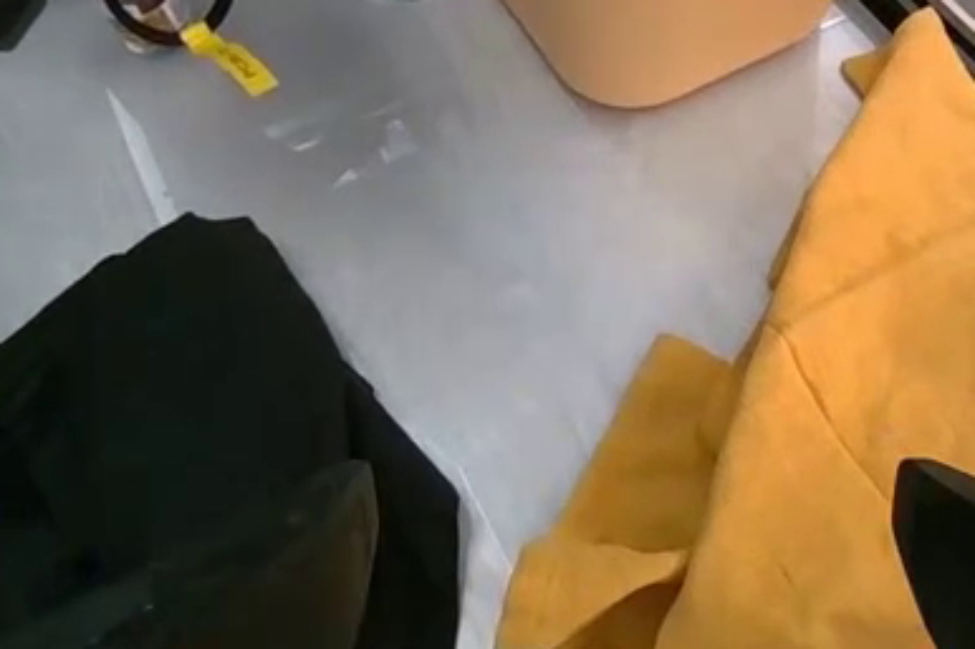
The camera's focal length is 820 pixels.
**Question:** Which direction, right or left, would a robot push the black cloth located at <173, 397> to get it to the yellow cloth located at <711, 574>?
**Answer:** right

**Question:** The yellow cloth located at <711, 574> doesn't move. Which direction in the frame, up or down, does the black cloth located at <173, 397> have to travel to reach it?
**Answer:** down

